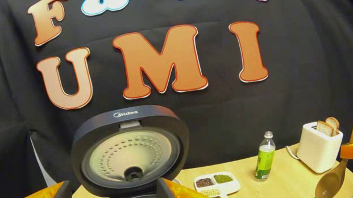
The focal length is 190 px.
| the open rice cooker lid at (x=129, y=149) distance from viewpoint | 12.6 inches |
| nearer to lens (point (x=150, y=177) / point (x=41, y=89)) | point (x=150, y=177) |
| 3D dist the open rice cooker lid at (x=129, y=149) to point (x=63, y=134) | 29.3 inches |
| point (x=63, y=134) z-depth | 32.8 inches |
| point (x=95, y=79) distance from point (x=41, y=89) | 14.2 inches |
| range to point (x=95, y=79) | 29.4 inches |
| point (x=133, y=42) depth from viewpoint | 28.4 inches |
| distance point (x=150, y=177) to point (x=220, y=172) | 16.0 inches |
